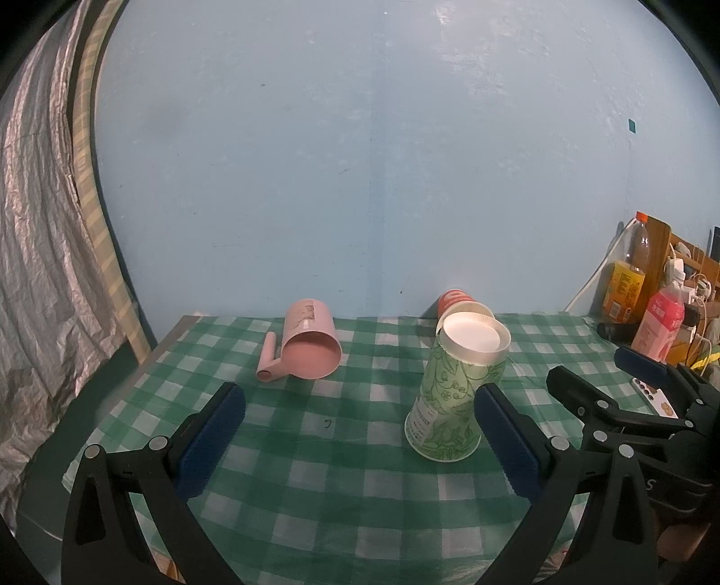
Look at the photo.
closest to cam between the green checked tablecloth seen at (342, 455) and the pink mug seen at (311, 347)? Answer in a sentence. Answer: Between the green checked tablecloth seen at (342, 455) and the pink mug seen at (311, 347), the one that comes first in depth is the green checked tablecloth.
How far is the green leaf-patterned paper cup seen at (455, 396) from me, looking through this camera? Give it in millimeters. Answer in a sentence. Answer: Seen from the camera, the green leaf-patterned paper cup seen at (455, 396) lies at a depth of 201 mm.
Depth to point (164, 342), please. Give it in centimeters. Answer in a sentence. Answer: The distance between the lens and point (164, 342) is 38.1 cm.
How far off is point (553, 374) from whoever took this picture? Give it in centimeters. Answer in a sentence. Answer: Seen from the camera, point (553, 374) lies at a depth of 12.6 cm.
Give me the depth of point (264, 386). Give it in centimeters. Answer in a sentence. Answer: Seen from the camera, point (264, 386) lies at a depth of 32.2 cm.
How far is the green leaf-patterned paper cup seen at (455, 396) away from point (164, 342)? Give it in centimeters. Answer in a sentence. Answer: The distance separating the green leaf-patterned paper cup seen at (455, 396) and point (164, 342) is roughly 44.2 cm.
